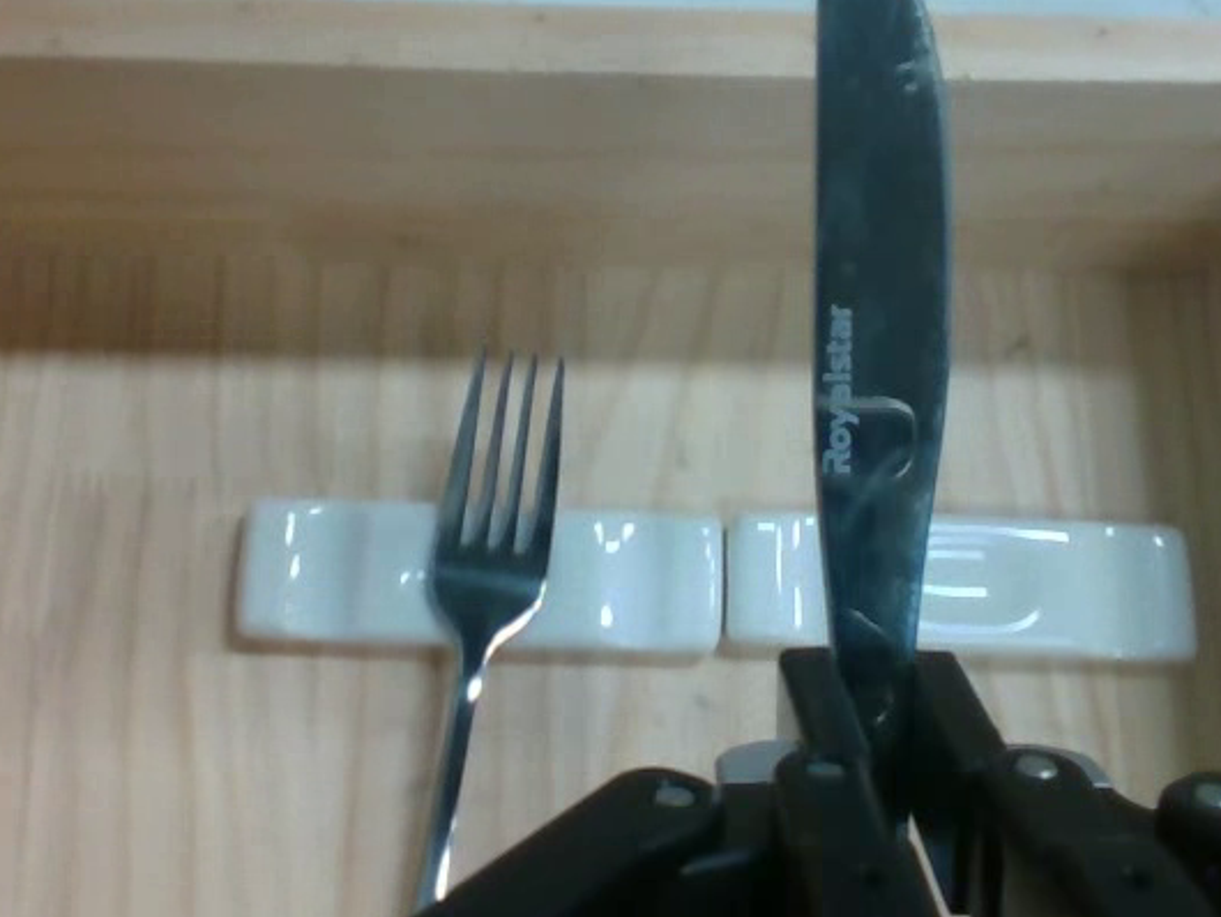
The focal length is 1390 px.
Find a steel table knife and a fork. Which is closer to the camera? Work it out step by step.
Steel table knife: at (881, 316), depth ≈ 17.0 cm
Fork: at (482, 593), depth ≈ 33.1 cm
Compare the depths: 17.0 < 33.1
Closer: steel table knife
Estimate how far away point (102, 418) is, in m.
0.35
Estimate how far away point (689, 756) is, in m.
0.34
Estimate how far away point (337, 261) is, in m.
0.37
